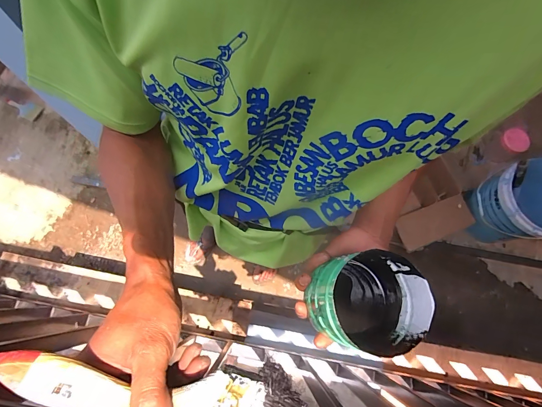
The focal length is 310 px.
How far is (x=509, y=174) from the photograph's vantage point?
120.7 centimetres

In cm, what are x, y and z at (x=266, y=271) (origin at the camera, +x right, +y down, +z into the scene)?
(-2.1, 31.1, 140.7)

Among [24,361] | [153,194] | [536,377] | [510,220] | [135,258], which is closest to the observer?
[24,361]

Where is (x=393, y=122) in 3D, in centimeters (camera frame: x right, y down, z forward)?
(10.0, -6.6, 24.9)

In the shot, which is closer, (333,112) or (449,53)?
(449,53)

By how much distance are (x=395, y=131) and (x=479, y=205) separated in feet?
4.502

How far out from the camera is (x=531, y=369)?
92.2 centimetres

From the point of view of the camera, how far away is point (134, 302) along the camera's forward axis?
0.238m

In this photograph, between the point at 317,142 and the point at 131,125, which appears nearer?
the point at 317,142

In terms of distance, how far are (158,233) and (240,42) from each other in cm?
19.8

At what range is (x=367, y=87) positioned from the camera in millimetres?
227

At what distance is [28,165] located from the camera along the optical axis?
1.541m

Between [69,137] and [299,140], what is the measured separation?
1691 mm

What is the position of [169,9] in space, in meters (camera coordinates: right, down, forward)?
(-0.070, -0.133, 0.211)

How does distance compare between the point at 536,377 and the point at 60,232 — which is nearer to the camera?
the point at 536,377

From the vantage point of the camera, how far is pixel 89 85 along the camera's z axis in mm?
323

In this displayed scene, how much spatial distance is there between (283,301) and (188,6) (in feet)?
4.432

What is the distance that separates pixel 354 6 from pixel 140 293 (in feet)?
0.828

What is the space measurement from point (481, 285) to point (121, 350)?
1.674 metres

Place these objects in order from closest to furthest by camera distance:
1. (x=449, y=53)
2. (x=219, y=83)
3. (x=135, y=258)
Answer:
(x=449, y=53)
(x=219, y=83)
(x=135, y=258)

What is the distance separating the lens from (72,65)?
0.308m

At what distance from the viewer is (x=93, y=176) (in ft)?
5.048

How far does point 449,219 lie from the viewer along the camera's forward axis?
55.97 inches
